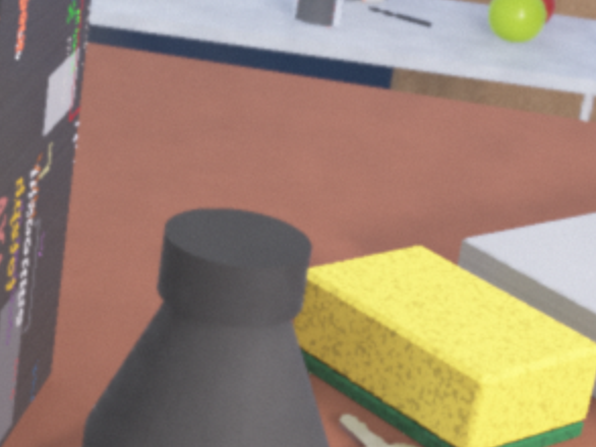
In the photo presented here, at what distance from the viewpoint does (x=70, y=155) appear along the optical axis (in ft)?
2.03

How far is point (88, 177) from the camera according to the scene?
0.83 meters

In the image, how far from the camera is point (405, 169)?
2.949ft

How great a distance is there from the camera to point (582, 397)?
66.2 cm

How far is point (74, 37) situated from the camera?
0.59m

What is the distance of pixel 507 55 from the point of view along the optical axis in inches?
96.30

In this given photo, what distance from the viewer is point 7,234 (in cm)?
55.9
